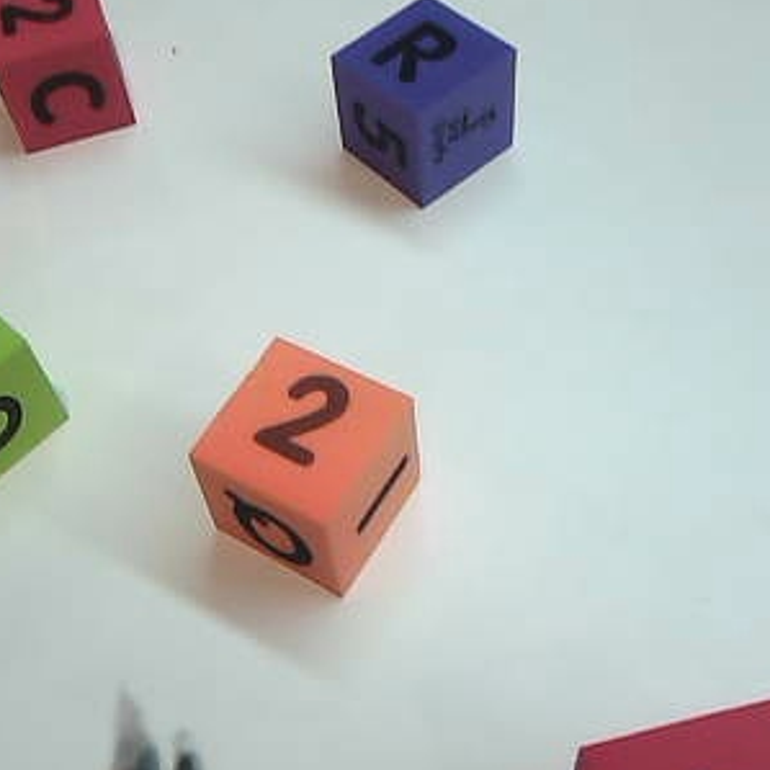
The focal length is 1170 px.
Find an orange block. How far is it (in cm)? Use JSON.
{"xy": [305, 459], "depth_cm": 34.8}
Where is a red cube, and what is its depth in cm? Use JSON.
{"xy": [47, 45], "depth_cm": 48.1}
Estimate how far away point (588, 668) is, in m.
0.350
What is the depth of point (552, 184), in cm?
46.5
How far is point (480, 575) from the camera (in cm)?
37.2
